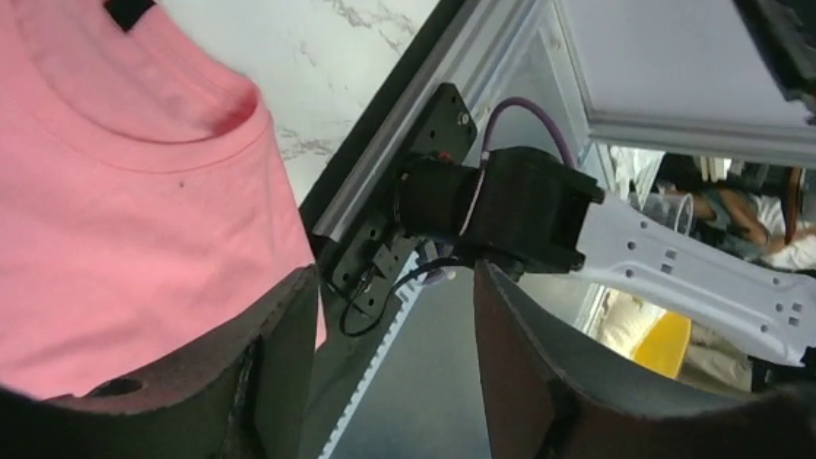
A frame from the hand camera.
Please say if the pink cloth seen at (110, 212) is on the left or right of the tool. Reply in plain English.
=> Left, as far as I can tell.
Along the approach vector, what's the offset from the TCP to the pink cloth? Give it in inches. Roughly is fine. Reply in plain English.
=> About 4 inches along the axis.
